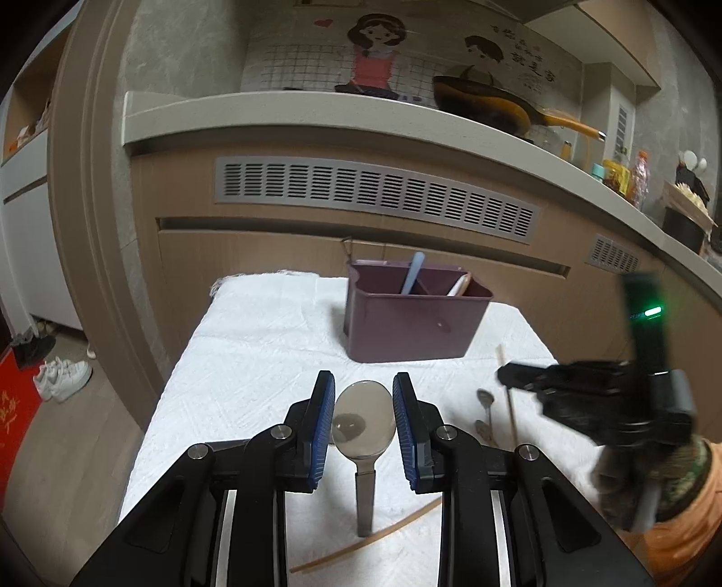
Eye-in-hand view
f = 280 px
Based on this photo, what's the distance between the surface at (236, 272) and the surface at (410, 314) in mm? 341 mm.
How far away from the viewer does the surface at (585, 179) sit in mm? 369 mm.
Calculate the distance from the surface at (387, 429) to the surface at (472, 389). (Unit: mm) 274 mm.
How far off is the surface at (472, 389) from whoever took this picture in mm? 341 mm.
